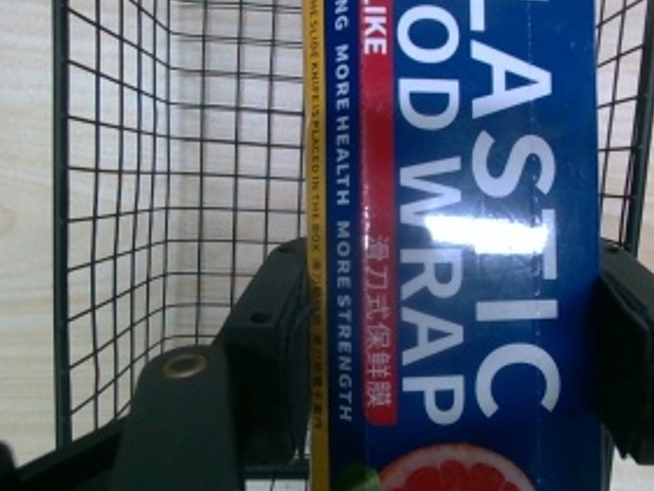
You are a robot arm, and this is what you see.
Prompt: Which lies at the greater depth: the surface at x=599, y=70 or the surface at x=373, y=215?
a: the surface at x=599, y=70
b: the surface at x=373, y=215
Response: a

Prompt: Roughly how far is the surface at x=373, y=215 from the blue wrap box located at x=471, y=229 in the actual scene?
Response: 1.6cm

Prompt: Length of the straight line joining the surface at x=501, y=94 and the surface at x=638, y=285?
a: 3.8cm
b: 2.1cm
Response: a

